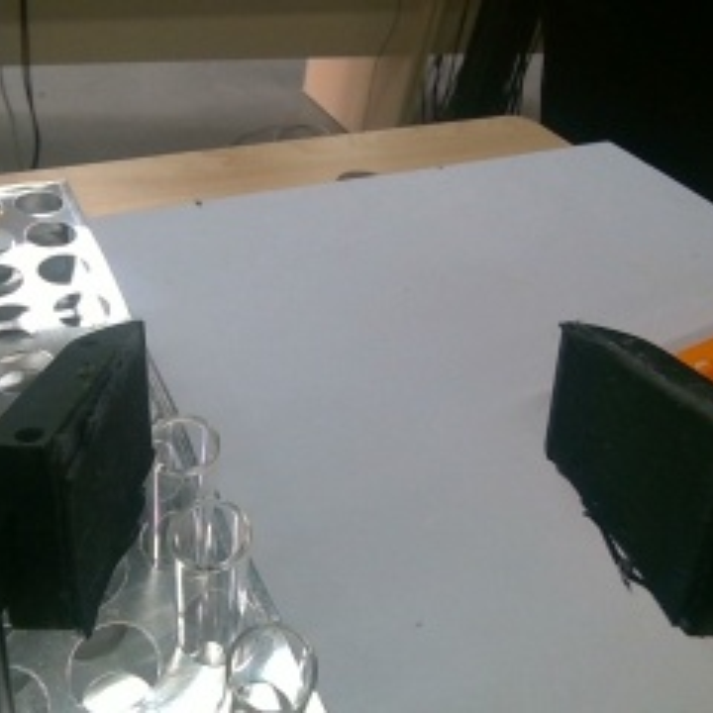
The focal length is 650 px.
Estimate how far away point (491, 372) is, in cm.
33.4
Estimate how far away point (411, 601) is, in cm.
23.6
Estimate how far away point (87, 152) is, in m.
1.781
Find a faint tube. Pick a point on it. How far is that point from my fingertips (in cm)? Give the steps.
Where the fingertips would meet: at (342, 368), depth ≈ 11.2 cm
Faint tube: at (268, 666), depth ≈ 14.0 cm
Forward = object depth - fingertip depth = 14.0 - 11.2 = 2.8 cm
Right of the fingertips ≈ -1.3 cm
Down from the fingertips ≈ 6.6 cm
Distance = √(forward² + right² + down²) = √(2.8² + (-1.3)² + 6.6²) = 7.3 cm
